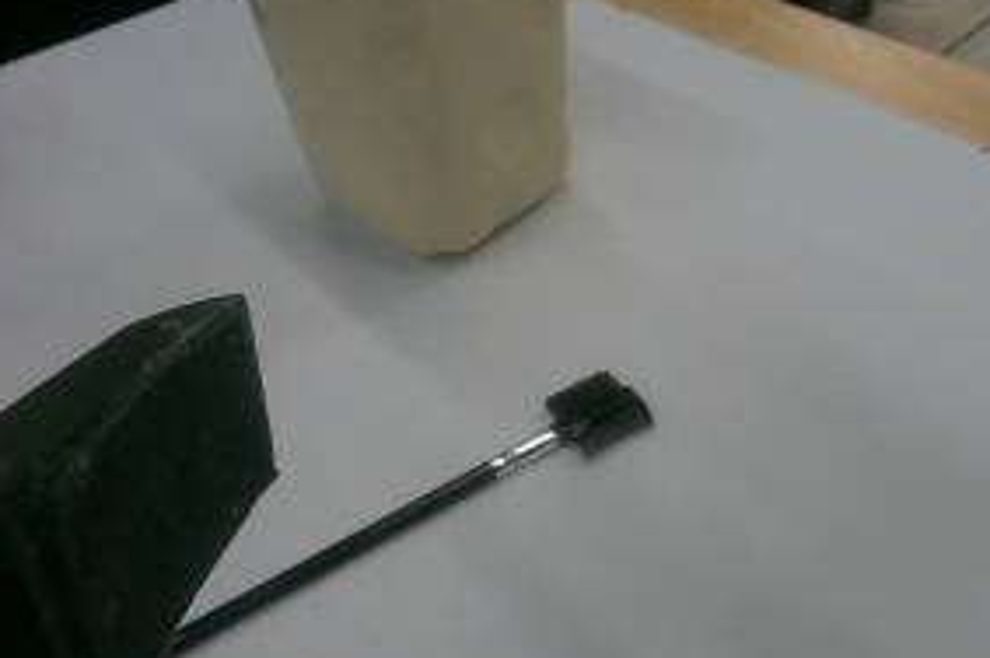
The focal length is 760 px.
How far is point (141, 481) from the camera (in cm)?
6.5
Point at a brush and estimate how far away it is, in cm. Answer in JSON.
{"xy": [599, 411], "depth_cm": 22.9}
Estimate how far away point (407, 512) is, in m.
0.208
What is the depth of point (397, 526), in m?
0.206
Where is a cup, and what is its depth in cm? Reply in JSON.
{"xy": [407, 8], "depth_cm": 20.3}
